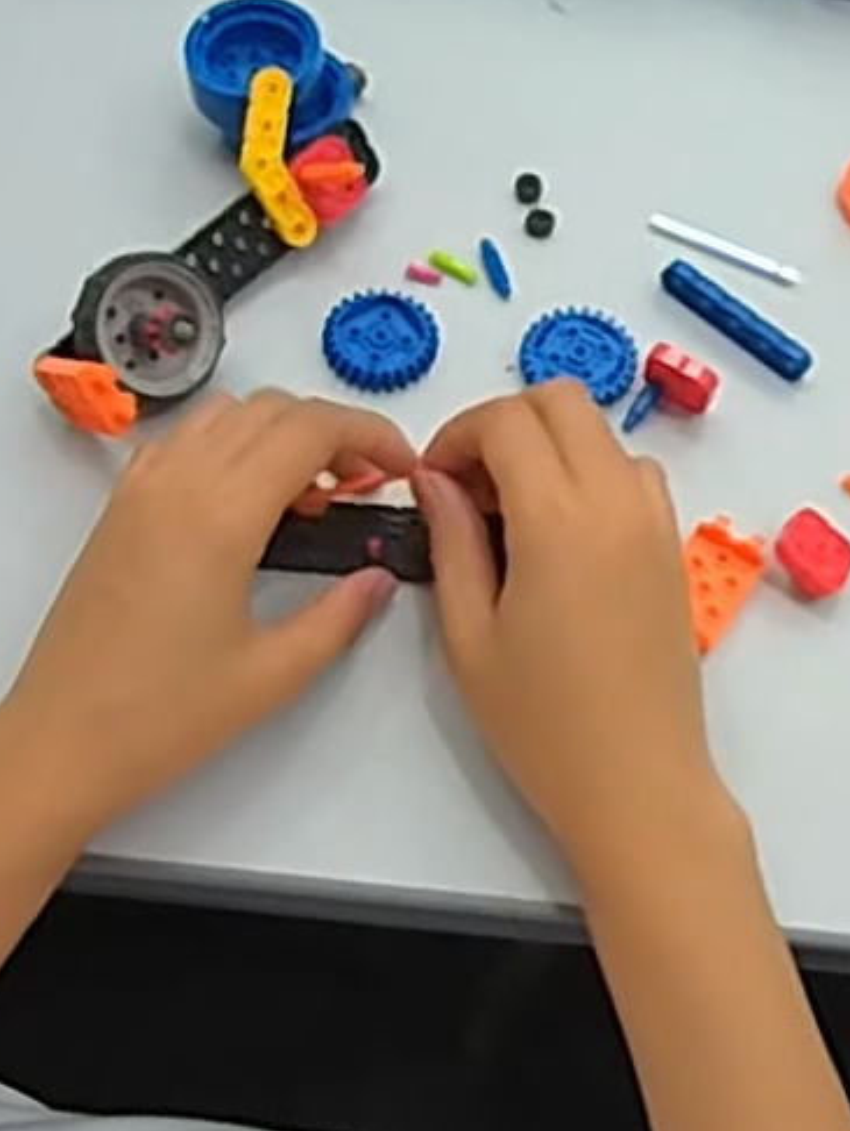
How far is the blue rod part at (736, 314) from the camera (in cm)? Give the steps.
Opposite edges: (663, 268), (808, 374)
True size ~ 6.3 cm
Size in the image = sqrt((808 - 663)**2 + (374 - 268)**2) = 180 px
Focal length ~ 1450 px
Depth = focal length * true size / size in the image = 1450 * 6.3 / 180 = 50.8 cm
